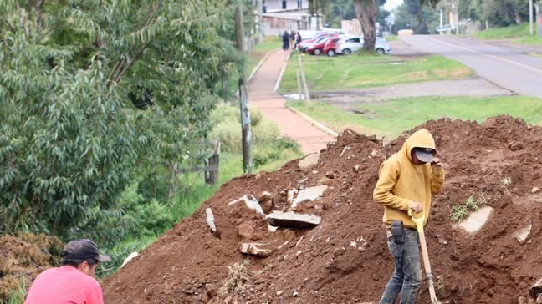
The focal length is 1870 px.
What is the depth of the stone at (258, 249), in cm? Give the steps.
Edge pixels: (239, 247), (272, 252)
Physical size ≈ 37.3 cm
Size in pixels = √((272 − 239)² + (252 − 247)²) = 33 px
Depth = focal length × physical size / size in pixels = 1870 × 37.3 / 33 = 2113.7 cm
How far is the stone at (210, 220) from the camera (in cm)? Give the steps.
Edge pixels: (207, 207), (213, 233)
Physical size ≈ 31.9 cm
Size in pixels = √((213 − 207)² + (233 − 207)²) = 27 px
Depth = focal length × physical size / size in pixels = 1870 × 31.9 / 27 = 2209.4 cm
